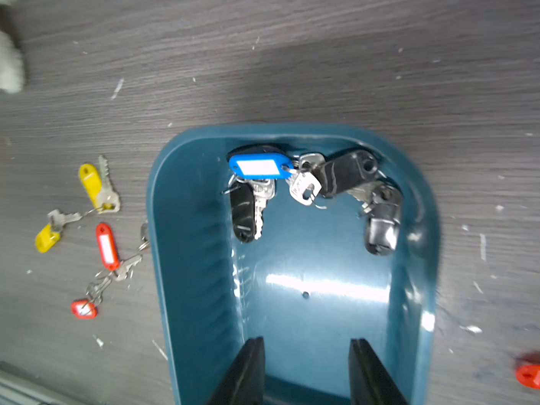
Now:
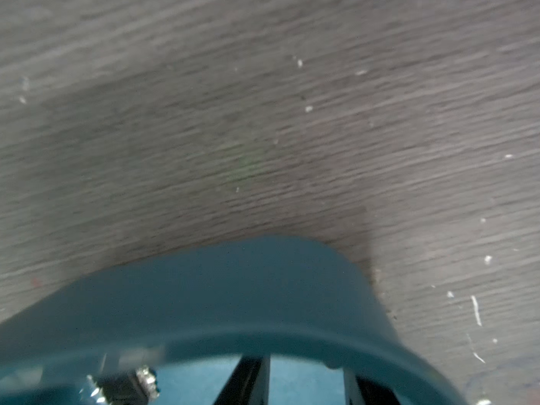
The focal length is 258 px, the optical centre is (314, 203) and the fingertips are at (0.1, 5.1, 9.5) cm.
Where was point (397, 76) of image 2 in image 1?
[459, 66]
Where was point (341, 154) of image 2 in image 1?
[411, 109]
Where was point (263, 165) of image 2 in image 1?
[362, 106]
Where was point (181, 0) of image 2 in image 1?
[345, 8]
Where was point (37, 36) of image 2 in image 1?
[271, 17]
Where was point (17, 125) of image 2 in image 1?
[246, 60]
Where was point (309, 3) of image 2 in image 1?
[414, 17]
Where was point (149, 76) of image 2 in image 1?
[316, 45]
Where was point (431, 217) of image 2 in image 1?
[462, 165]
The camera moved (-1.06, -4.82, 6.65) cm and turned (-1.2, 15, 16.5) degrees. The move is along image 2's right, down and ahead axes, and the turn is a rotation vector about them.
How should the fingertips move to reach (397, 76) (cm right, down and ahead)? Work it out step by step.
Same point in image 1: (459, 66)
Lens distortion: small, but non-square pixels can throw off triangulation
Depth by eye ≈ 8.9 cm
Right of the camera ≈ 2.9 cm
Down from the camera ≈ -4.1 cm
From the fingertips = (right, down, depth) − fingertips = (2.9, -4.1, 8.9) − (0.1, 5.1, 9.5) = (2.8, -9.2, -0.6) cm
Between the fingers? no
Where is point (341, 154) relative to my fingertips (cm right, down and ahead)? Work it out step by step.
Same point in image 1: (411, 109)
Lens distortion: small, but non-square pixels can throw off triangulation
Depth by eye ≈ 9.7 cm
Right of the camera = (x − centre x) × depth / focal length = (341 − 314) × 9.7 / 258 = 1.0 cm
Down from the camera = (y − centre y) × depth / focal length = (154 − 203) × 9.7 / 258 = -1.8 cm
From the fingertips = (right, down, depth) − fingertips = (1.0, -1.8, 9.7) − (0.1, 5.1, 9.5) = (0.9, -6.9, 0.2) cm
Between the fingers? no
